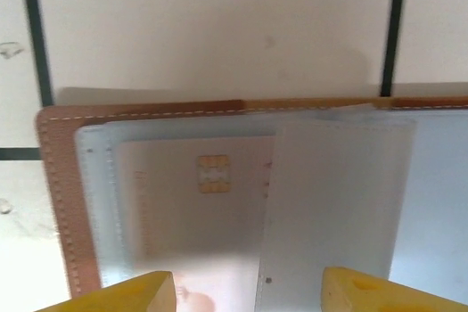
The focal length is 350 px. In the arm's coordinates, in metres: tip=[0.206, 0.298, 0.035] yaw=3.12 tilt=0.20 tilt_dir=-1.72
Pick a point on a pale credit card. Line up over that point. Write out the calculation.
Pale credit card: at (196, 209)
Spot straight below the gripper: (246, 264)
Offset right in the image ≈ -0.014 m
Offset up in the image ≈ 0.018 m
Image right, in the arm's axes = (cos(yaw), sin(yaw)) = (cos(3.12), sin(3.12)) = (-1.000, 0.022)
Image up, in the arm's axes = (-sin(yaw), cos(yaw)) = (-0.022, -1.000)
Move = offset right × image right + offset up × image up = -0.014 × (-1.000, 0.022) + 0.018 × (-0.022, -1.000) = (0.014, -0.018) m
New position = tip + move = (0.206, 0.298) + (0.014, -0.018) = (0.220, 0.280) m
Length of the move = √(0.014² + (-0.018)²) = 0.023 m
Already lined up (within 0.02 m)? 0.023 ≥ 0.02, so no
